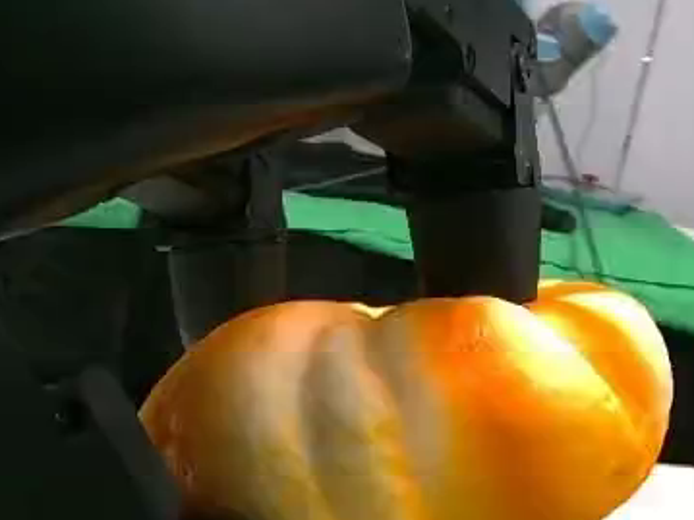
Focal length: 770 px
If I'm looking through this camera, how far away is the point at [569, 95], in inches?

That's 82.4 in.

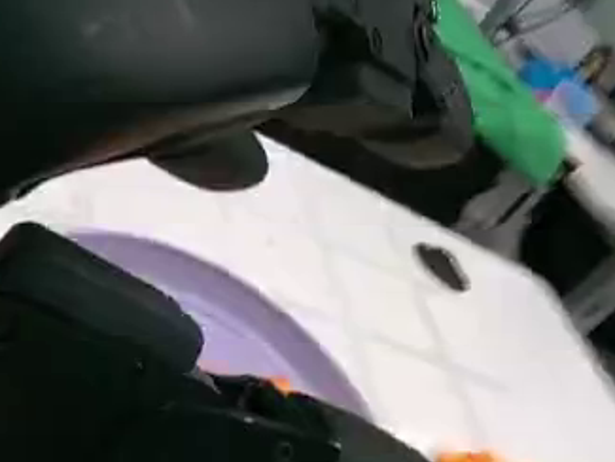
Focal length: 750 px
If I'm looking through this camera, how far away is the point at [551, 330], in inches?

That's 28.9 in.

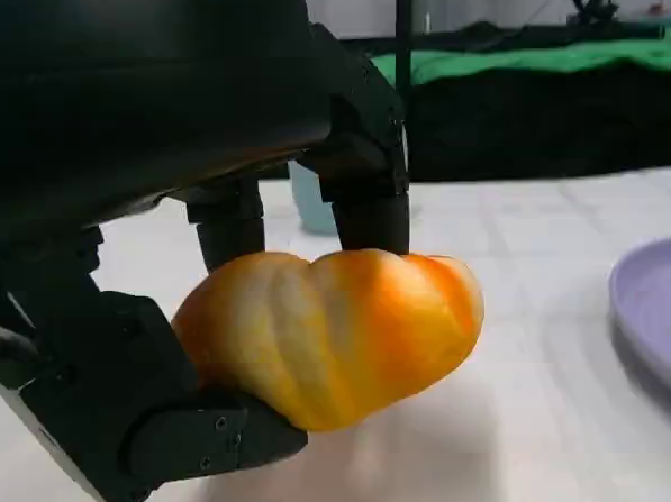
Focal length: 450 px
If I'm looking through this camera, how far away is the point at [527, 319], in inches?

That's 10.4 in.

